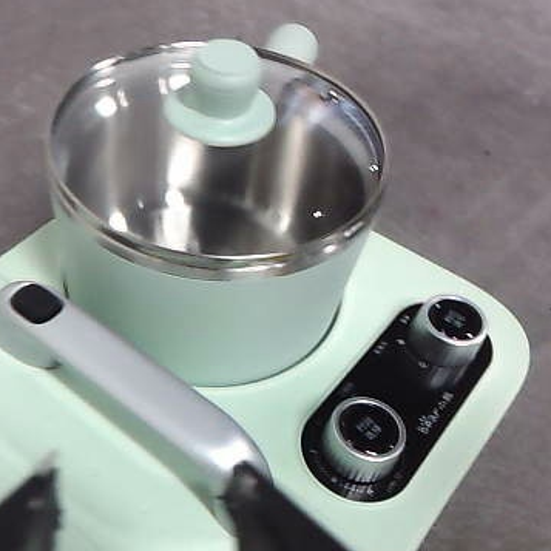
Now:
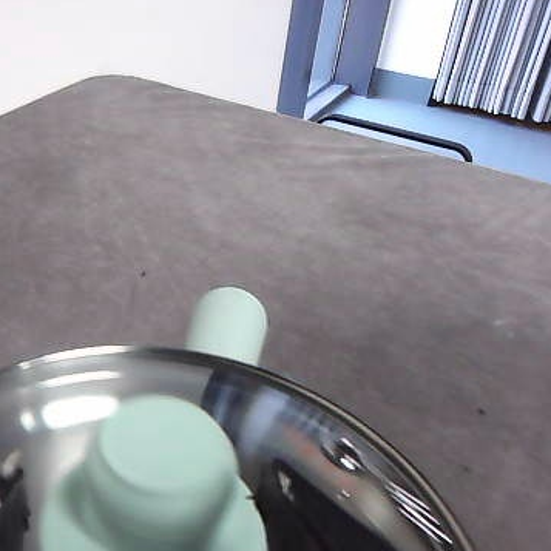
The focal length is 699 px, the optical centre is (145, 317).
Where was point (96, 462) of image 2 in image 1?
[195, 64]
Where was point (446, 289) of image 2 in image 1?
[494, 63]
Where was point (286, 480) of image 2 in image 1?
on the gripper
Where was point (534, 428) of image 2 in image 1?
[525, 166]
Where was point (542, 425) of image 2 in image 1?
[533, 165]
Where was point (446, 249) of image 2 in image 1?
[506, 31]
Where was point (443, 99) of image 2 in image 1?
out of view
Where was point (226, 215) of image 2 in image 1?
out of view
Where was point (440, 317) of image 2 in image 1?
[480, 84]
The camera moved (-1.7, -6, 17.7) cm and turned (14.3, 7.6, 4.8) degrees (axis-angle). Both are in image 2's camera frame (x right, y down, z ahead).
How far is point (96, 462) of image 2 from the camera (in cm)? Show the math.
In image 1: (195, 64)
Lens distortion: small
Corrected for the turn = (195, 64) rotated by (-14.3, -7.6, -4.8) degrees = (88, 249)
Shift in y = 249 - 462 = -213 px
Pixels from centre = 249 - 317 = -68 px
Depth = (focal length × move down - pixels from centre × move ahead) / shift = (699 × (-6) - (-68) × 17.7) / (-213) = (-4194 - (-1203.6)) / (-213) = -2990.4 / (-213) = 14.0 cm
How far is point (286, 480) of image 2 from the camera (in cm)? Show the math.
In image 1: it moves with the camera, so can't triangulate
Depth ≈ 10.8 cm
